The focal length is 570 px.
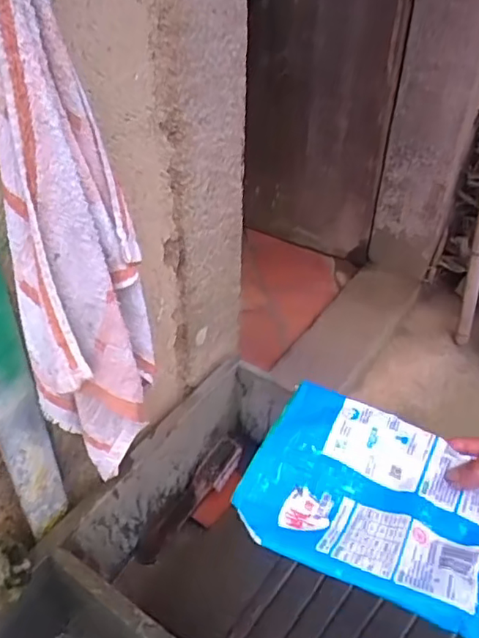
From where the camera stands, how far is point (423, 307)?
2103 mm

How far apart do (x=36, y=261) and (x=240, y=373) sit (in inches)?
18.40

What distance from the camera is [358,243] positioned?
222.3cm

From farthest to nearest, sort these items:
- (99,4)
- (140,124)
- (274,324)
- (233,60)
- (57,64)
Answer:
(274,324), (233,60), (140,124), (99,4), (57,64)

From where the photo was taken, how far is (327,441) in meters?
0.54

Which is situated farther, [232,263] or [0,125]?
[232,263]

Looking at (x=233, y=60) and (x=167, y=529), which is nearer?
(x=233, y=60)

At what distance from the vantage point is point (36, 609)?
0.72 m

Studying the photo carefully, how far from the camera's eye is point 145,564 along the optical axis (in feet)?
2.65

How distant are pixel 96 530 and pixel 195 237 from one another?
14.75 inches

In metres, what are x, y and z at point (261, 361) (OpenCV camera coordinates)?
(0.080, 0.155, 2.181)

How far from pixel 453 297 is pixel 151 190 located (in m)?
1.77

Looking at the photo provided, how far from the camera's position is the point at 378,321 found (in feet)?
6.70

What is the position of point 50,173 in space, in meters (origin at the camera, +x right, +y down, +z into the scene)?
(-0.144, -0.111, 0.427)

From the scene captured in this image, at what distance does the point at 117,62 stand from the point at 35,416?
35.0 cm

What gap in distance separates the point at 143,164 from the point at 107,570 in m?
0.53

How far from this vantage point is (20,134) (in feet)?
1.34

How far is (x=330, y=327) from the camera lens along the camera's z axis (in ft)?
6.44

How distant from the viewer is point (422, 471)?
1.729 ft

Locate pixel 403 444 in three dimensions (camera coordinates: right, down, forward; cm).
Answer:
(14.9, 11.3, 53.8)

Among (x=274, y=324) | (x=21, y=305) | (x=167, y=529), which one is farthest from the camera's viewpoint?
(x=274, y=324)

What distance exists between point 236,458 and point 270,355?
51.37 inches
